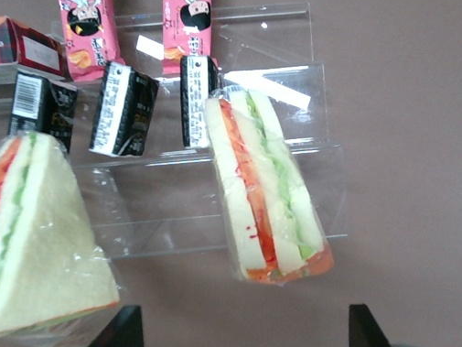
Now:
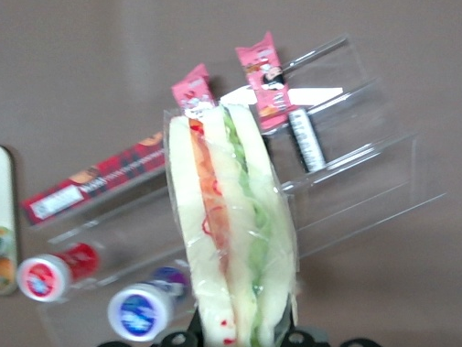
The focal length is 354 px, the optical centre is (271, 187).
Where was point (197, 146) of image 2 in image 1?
moved
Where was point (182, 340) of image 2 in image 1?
on the gripper
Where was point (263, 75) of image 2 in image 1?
[185, 6]
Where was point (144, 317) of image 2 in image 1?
out of view
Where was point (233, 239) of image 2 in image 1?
moved
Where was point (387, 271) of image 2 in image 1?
[259, 299]
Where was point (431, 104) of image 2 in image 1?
[372, 126]
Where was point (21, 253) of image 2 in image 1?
out of view
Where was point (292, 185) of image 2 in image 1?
[180, 161]
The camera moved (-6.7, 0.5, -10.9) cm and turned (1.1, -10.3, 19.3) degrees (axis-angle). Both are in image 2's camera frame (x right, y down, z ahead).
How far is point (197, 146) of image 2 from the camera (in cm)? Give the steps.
Match in image 1: it moved, so can't triangulate
Depth ≈ 15.2 cm
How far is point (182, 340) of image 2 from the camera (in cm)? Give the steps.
Match in image 1: it moves with the camera, so can't triangulate
Depth ≈ 11.2 cm
